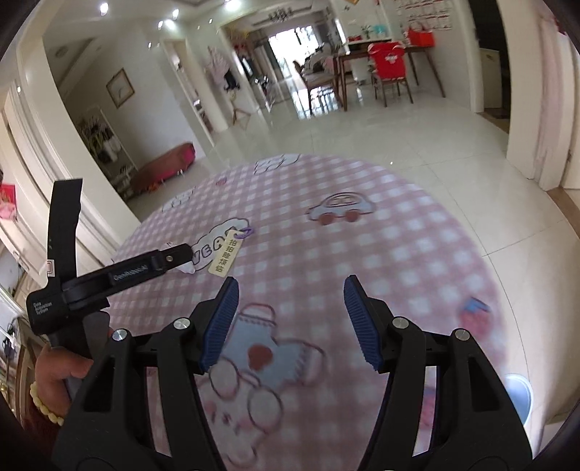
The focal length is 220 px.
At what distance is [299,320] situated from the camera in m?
0.153

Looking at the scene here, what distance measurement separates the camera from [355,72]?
3.210m

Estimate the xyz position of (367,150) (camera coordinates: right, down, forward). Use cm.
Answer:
(59.8, -57.3, 161.9)

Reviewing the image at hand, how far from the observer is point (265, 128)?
2856mm

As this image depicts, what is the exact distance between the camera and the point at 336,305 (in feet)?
0.497

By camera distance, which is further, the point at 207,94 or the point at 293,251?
the point at 207,94

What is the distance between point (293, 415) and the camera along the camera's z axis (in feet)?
0.335

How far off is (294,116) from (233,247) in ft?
9.871

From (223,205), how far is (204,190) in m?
0.095

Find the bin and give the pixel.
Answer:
[518,399]

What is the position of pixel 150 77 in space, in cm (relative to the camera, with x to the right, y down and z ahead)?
(-183.0, -192.0, 204.4)

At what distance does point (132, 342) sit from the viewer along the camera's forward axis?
0.200ft

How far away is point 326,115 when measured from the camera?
8.125ft

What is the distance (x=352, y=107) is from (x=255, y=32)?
3.504m

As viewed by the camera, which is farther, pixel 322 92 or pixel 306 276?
pixel 322 92

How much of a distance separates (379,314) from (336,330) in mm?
64

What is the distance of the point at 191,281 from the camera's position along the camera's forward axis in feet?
0.725

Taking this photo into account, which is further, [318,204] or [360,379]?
[318,204]
